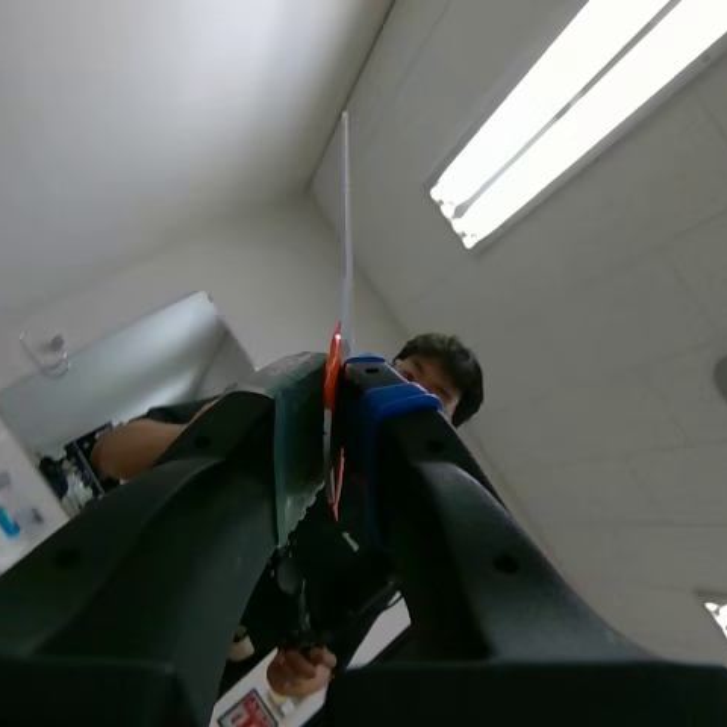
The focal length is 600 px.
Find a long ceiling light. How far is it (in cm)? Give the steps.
Position in the image: (576, 97)
Edge pixels: (550, 48), (619, 127)
Size in pixels = √((619 - 550)² + (127 - 48)²) = 105 px
True size ≈ 25.5 cm
Distance from the camera = focal length × true size / size in pixels = 600 × 25.5 / 105 = 145.7 cm
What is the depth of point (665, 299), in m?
1.59
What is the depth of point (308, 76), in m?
1.84
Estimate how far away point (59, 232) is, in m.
1.81
